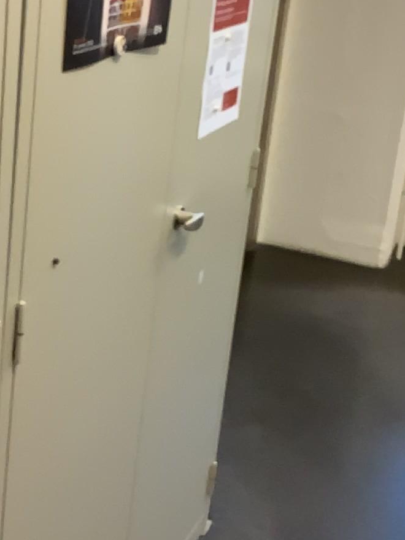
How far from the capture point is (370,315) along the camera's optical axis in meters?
3.84

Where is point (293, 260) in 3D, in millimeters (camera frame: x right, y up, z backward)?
(387, 40, -4267)

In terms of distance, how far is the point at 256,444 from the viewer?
9.53 feet

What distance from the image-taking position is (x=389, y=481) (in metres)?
2.81

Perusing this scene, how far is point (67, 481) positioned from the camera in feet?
5.45

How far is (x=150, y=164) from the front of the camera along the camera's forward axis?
166 cm

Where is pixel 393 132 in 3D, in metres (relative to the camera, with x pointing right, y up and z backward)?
(0.79, 0.57, -4.05)

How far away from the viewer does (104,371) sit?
170 centimetres

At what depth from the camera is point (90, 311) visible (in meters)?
1.58

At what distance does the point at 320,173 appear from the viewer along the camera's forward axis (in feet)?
13.8

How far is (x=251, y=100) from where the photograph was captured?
2.03 m

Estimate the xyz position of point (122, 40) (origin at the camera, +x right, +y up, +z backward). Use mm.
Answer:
(-117, 334, -1415)
